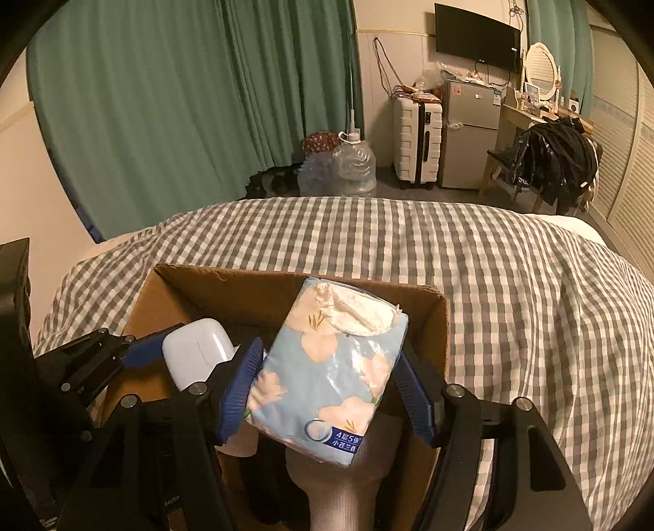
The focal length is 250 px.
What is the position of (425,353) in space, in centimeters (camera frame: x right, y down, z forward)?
(6.3, 5.1, 14.8)

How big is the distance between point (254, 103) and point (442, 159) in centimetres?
148.1

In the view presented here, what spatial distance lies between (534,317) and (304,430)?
242mm

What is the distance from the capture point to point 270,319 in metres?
0.210

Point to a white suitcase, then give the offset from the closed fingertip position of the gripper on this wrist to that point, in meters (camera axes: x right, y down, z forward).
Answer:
(416,142), offset (0.570, -0.876, 1.252)

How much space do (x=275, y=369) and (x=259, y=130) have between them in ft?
6.973

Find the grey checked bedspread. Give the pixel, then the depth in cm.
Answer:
[510, 293], 20.7 cm

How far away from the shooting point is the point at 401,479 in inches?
4.58

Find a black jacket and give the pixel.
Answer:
(552, 159)

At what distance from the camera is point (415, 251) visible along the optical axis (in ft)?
0.894

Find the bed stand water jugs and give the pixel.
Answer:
(351, 168)

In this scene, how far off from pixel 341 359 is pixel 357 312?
2.1 centimetres

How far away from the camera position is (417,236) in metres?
0.289

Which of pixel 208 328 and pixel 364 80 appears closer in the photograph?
pixel 208 328

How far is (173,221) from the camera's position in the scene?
378mm

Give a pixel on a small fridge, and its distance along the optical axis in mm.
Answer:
(470,131), 1262 mm

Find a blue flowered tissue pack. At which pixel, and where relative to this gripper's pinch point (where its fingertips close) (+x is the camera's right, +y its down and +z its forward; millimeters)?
(331, 367), offset (1, 0, -35)

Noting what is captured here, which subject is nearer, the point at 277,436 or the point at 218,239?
the point at 277,436

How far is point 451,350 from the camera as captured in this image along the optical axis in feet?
0.662

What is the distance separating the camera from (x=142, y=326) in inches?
6.35

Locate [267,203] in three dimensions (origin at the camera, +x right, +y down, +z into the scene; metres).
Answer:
(-0.094, -0.113, 0.384)

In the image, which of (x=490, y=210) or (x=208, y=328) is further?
(x=490, y=210)

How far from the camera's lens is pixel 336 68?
1441 millimetres
